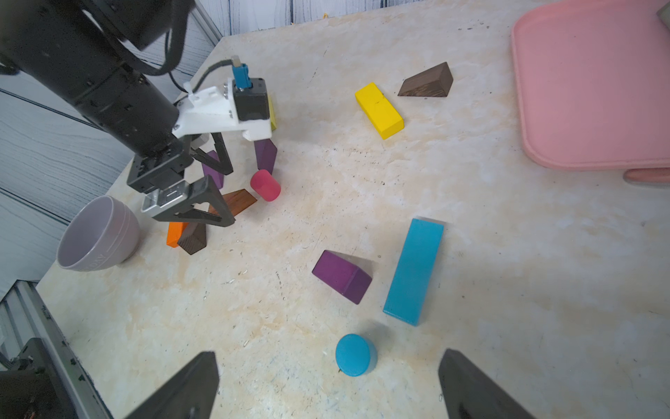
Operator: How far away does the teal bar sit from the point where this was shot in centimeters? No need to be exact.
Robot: 20 centimeters
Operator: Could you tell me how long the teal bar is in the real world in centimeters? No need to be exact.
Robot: 9 centimeters
